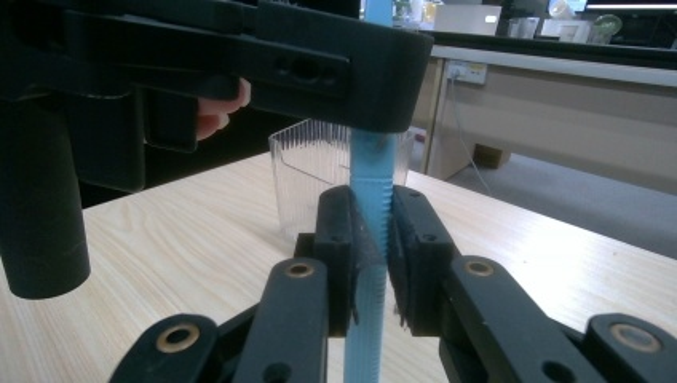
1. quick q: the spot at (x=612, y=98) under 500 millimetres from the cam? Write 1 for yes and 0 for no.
0
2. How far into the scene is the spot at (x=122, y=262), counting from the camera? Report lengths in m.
roughly 0.323 metres
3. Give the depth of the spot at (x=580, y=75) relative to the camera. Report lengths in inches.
roughly 48.6 inches
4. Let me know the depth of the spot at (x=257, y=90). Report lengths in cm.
roughly 8.5 centimetres
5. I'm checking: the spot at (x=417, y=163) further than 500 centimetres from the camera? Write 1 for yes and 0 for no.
0
